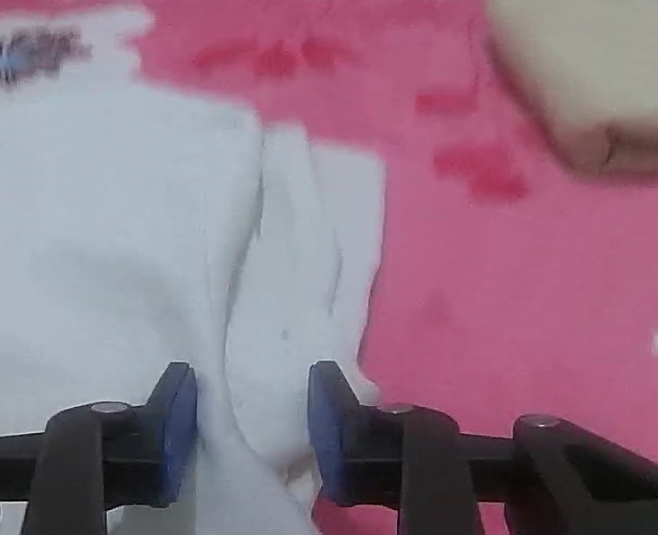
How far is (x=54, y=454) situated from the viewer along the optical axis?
0.253ft

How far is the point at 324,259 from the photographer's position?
0.225 m

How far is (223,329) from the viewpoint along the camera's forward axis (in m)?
0.162

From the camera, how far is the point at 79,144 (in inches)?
9.86

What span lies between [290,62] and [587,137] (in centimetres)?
22.1

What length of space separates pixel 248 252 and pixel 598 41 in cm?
31.3

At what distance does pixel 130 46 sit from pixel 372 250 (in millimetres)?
322

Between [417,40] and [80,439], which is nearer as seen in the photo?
[80,439]

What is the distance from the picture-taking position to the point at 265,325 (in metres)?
0.173

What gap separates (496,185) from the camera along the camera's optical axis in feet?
1.064

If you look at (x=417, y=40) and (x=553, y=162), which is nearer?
(x=553, y=162)

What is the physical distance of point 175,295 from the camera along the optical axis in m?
0.165

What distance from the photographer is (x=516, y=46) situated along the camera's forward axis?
42.6 cm

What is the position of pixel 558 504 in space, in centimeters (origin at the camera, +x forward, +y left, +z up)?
(7.1, -2.7, -2.7)

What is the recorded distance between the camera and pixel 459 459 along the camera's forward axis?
3.25 inches

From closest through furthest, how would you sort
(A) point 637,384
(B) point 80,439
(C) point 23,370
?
(B) point 80,439 < (C) point 23,370 < (A) point 637,384

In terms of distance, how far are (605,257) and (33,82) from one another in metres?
0.369

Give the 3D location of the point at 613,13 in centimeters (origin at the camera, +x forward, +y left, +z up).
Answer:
(43.8, -21.5, 18.1)

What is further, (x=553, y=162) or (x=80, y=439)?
(x=553, y=162)

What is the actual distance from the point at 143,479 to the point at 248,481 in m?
0.035

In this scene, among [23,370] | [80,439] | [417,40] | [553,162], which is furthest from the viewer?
[417,40]

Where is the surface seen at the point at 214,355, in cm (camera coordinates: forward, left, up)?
(14.9, 2.6, -2.0)

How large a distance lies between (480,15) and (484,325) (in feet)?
1.501
